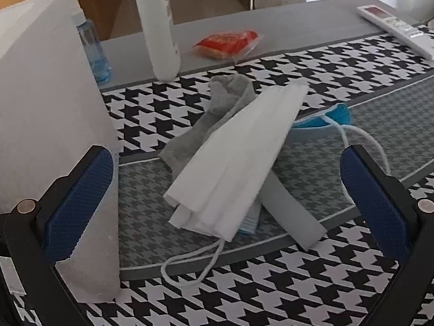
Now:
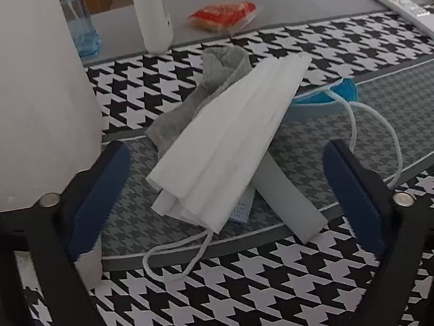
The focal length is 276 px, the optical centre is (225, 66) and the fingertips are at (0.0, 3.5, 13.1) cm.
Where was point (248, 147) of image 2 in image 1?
[255, 166]
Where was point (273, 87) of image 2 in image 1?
[275, 112]
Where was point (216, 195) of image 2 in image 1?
[227, 208]
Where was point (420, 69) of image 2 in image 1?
[413, 88]
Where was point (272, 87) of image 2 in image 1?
[275, 112]
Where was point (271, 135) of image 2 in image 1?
[275, 155]
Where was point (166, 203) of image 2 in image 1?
[182, 217]
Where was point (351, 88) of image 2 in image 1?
[344, 112]
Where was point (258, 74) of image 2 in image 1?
[262, 100]
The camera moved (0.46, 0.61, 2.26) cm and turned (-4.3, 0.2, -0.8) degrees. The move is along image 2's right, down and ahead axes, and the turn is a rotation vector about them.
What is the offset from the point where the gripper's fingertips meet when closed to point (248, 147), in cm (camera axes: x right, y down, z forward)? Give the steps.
Same point in image 1: (255, 166)
Lens distortion: small
With the camera's turn undone = (255, 166) rotated by (4.3, -0.2, 0.8) degrees = (252, 144)
Shift in x = 252 − 248 = 4 px, too small to triangulate
Depth ≈ 14.4 cm
Right of the camera ≈ 1.2 cm
Down from the camera ≈ 4.4 cm
Offset = (right, down, depth) − fingertips = (1.2, 4.4, 14.4) − (0.0, 3.5, 13.1) = (1.2, 0.9, 1.3) cm
Between the fingers? maybe
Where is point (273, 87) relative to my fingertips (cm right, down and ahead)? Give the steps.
Same point in image 1: (275, 112)
Lens distortion: small
With the camera's turn undone = (275, 112) rotated by (4.3, -0.2, 0.8) degrees = (273, 92)
Shift in y = 92 − 87 = 5 px, too small to triangulate
Depth ≈ 16.5 cm
Right of the camera = (x − centre x) × depth ÷ focal length = (273 − 225) × 16.5 ÷ 276 = 2.9 cm
Down from the camera = (y − centre y) × depth ÷ focal length = (87 − 66) × 16.5 ÷ 276 = 1.3 cm
Offset = (right, down, depth) − fingertips = (2.9, 1.3, 16.5) − (0.0, 3.5, 13.1) = (2.9, -2.2, 3.4) cm
Between the fingers? no
